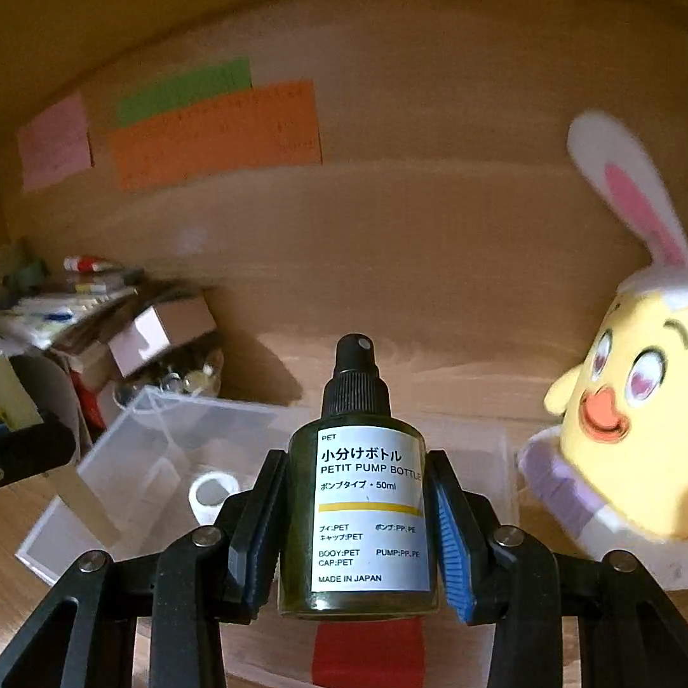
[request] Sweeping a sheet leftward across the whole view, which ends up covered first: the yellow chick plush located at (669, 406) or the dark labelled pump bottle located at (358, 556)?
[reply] The yellow chick plush
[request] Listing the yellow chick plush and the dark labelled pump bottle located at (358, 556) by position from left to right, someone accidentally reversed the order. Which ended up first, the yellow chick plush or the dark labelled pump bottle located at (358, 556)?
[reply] The yellow chick plush
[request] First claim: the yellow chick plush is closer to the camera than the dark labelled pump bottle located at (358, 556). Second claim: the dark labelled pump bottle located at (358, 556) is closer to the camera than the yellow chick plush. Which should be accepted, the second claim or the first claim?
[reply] The second claim
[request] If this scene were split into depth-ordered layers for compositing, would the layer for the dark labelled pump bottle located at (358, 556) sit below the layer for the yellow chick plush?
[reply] No
